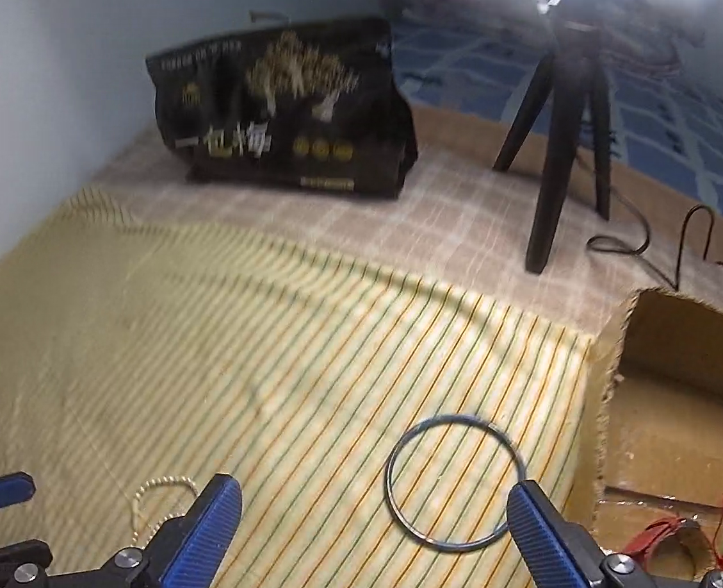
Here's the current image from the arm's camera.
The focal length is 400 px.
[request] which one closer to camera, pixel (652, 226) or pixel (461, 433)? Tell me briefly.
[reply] Pixel (461, 433), by the look of it.
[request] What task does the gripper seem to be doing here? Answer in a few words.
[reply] Probably putting jewellery-like items into a box.
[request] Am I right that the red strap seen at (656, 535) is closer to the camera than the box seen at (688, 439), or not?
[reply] Yes
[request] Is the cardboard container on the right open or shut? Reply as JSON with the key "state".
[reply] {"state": "open"}
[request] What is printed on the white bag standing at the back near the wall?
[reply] The bag is black; it has a tree design and writing.
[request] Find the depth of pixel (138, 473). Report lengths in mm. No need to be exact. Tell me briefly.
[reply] That's 187 mm.
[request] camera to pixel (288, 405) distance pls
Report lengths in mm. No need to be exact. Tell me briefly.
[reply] I'd say 207 mm.
